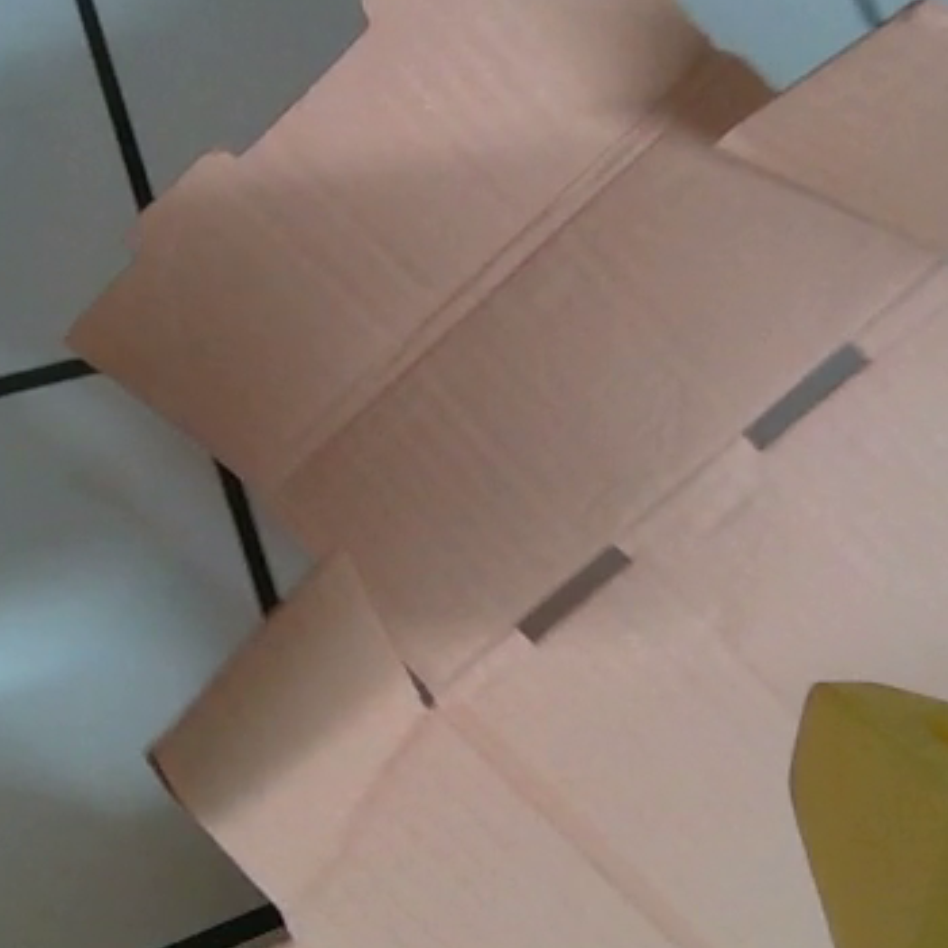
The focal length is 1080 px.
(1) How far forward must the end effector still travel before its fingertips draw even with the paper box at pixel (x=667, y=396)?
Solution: 6.8 centimetres
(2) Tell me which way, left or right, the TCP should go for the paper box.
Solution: right
